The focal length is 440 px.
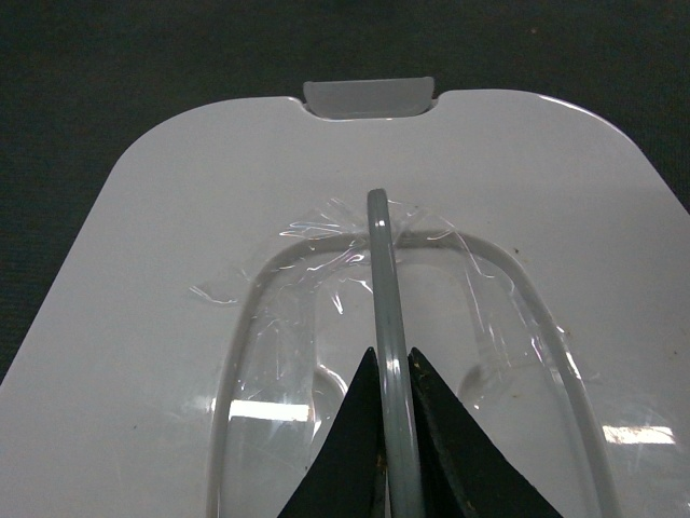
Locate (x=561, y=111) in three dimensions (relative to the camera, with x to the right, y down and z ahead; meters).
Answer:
(0.094, -0.072, 0.198)

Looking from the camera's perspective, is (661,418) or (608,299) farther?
(608,299)

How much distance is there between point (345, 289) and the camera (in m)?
0.142

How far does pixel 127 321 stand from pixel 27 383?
31mm

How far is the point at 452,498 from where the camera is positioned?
6.0cm

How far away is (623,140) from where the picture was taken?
186 mm

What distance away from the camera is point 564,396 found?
0.389 ft

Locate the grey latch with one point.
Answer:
[368,95]

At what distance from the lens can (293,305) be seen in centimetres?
14.0

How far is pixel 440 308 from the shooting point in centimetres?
13.6

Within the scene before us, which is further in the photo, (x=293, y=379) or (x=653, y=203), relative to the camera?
(x=653, y=203)

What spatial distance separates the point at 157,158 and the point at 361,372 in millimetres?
149

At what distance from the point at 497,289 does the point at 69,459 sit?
132mm

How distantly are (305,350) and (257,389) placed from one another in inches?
0.69

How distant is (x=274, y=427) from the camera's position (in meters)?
0.116

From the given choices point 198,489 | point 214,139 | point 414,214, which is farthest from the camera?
point 214,139

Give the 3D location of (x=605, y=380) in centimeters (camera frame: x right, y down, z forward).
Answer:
(7.0, 3.1, 12.0)

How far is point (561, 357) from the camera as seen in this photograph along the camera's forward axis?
0.411 feet
